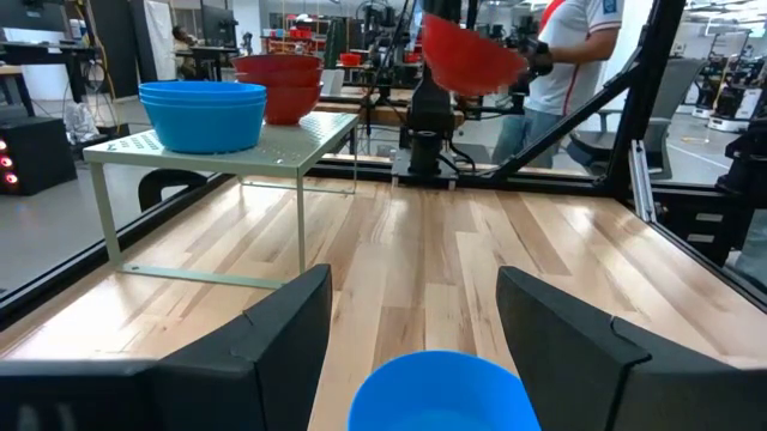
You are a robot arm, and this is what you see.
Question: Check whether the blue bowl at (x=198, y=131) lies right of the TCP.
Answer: No.

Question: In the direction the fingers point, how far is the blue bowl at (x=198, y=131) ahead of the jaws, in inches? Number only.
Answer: 10.6

